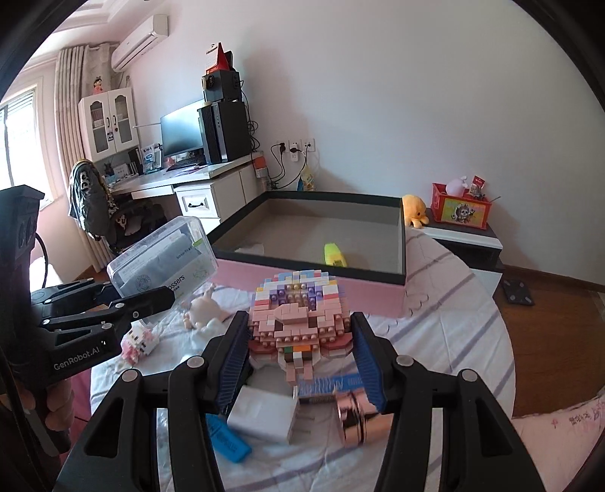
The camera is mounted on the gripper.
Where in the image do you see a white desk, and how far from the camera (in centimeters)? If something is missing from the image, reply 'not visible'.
(x=197, y=189), 112 centimeters
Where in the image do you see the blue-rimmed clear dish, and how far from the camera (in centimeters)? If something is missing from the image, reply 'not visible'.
not visible
